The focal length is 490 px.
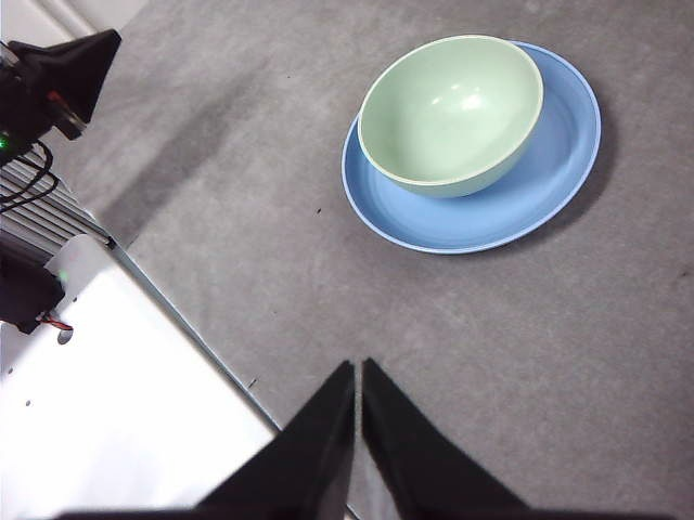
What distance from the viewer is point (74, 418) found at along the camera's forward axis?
438mm

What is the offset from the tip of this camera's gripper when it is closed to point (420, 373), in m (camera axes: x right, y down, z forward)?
(0.045, 0.052, 0.223)

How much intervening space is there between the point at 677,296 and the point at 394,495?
30.2cm

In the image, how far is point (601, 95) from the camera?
38.6 centimetres

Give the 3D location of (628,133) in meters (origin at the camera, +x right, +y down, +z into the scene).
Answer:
(0.202, -0.093, 0.365)

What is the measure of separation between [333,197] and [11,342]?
0.372 metres

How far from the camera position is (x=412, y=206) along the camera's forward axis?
40.4cm

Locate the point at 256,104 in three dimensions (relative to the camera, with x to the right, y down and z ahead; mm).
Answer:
(-107, -166, 529)

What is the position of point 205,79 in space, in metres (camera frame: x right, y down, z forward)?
(-0.177, -0.212, 0.580)

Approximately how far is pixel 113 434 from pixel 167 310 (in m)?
0.113

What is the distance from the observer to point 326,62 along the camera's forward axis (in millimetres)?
517

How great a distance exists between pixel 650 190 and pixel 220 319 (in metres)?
0.348

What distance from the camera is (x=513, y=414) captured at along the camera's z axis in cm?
31.4

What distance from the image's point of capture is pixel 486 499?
6.7cm

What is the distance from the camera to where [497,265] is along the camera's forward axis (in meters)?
0.359

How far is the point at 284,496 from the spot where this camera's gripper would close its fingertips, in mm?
56

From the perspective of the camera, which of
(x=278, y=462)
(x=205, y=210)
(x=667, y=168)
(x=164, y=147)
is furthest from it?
(x=164, y=147)

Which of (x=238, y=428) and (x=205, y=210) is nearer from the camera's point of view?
(x=238, y=428)

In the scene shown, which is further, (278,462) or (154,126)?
(154,126)

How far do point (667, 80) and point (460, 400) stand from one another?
0.287 meters

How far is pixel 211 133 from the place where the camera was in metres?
0.535

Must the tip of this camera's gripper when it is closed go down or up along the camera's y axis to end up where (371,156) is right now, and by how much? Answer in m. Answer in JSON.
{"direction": "up", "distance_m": 0.109}

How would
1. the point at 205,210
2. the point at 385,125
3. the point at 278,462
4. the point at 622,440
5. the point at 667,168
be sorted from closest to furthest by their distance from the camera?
the point at 278,462, the point at 622,440, the point at 667,168, the point at 385,125, the point at 205,210

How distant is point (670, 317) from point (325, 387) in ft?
0.929

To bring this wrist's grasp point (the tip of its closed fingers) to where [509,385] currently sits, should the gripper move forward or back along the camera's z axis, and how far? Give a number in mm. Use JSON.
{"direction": "forward", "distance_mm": 199}

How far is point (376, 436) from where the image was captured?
3.65 inches
